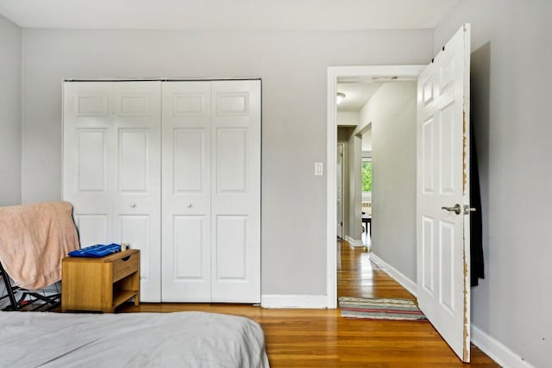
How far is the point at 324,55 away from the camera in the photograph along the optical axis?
8.46ft

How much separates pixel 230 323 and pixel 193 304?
152 cm

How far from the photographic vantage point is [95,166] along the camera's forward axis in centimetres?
260

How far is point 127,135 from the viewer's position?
259 centimetres

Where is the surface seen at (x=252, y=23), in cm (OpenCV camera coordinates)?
(-20, -137, 247)

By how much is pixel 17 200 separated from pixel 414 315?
3.54m

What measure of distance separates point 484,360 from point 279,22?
2.82 m

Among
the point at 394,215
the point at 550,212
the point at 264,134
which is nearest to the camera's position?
the point at 550,212

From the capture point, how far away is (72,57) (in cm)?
261

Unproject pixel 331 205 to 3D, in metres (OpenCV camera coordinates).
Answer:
(0.49, 0.19, 2.55)

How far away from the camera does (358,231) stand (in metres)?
5.39

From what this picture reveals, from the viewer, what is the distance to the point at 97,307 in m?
2.14

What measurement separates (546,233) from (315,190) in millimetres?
1521

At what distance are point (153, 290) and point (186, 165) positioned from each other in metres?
1.16

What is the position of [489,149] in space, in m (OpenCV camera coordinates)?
(1.37, -0.22, 1.86)

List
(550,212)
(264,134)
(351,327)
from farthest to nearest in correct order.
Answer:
(264,134), (351,327), (550,212)

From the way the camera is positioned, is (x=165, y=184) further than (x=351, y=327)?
Yes

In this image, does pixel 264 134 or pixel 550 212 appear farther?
pixel 264 134

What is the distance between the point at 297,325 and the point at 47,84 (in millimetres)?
3000

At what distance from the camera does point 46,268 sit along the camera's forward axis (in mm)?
2215

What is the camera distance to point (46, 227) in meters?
2.29

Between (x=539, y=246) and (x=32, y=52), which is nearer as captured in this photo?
(x=539, y=246)

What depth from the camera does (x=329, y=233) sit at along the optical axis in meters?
2.56
